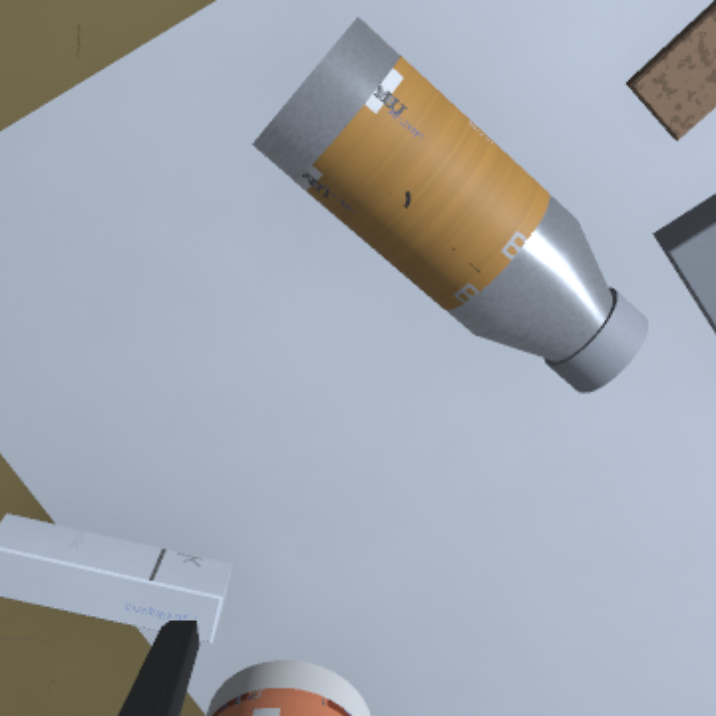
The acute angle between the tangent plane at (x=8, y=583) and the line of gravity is 90 degrees.
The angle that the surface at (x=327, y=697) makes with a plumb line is 1 degree.
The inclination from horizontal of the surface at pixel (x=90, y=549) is 90 degrees.
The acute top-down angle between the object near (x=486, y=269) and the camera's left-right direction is 41 degrees.
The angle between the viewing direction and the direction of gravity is 23 degrees.
